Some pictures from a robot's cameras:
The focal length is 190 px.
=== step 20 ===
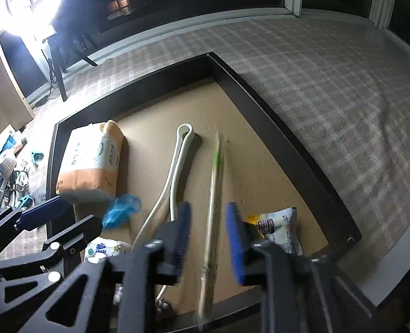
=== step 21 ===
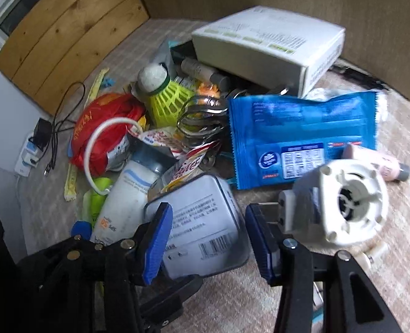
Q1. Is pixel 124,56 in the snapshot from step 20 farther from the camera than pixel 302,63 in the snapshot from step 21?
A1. Yes.

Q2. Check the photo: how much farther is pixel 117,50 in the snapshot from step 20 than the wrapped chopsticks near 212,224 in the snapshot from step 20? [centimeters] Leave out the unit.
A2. 26

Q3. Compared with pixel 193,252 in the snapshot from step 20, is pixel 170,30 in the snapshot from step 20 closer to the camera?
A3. No.

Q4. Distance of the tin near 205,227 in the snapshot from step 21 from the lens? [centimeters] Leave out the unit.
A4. 11

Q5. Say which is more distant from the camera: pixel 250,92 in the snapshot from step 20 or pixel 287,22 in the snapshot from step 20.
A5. pixel 287,22 in the snapshot from step 20

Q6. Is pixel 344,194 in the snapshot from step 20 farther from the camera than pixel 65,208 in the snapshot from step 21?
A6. No.

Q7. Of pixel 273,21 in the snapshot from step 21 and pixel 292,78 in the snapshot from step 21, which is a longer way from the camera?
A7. pixel 273,21 in the snapshot from step 21

